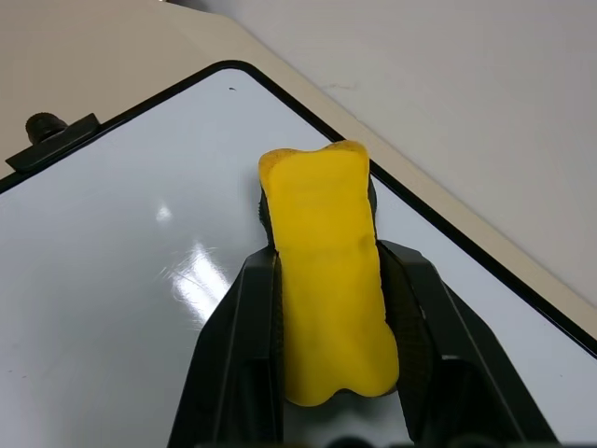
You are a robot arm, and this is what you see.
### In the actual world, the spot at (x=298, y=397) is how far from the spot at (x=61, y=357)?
The spot at (x=61, y=357) lies at a distance from the spot at (x=298, y=397) of about 63 millimeters.

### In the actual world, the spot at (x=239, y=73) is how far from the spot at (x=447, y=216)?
The spot at (x=447, y=216) lies at a distance from the spot at (x=239, y=73) of about 92 millimeters.

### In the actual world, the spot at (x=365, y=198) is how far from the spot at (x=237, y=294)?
The spot at (x=237, y=294) lies at a distance from the spot at (x=365, y=198) of about 42 millimeters.

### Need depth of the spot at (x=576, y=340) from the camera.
Seen from the camera, the spot at (x=576, y=340) lies at a depth of 104 millimeters.

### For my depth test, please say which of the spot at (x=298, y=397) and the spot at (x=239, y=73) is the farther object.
Between the spot at (x=298, y=397) and the spot at (x=239, y=73), the more distant from the lens is the spot at (x=239, y=73).

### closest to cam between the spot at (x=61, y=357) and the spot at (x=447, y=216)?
Weighing the spot at (x=61, y=357) against the spot at (x=447, y=216) for camera distance, the nearer is the spot at (x=61, y=357).

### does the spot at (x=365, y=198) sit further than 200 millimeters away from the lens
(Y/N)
N

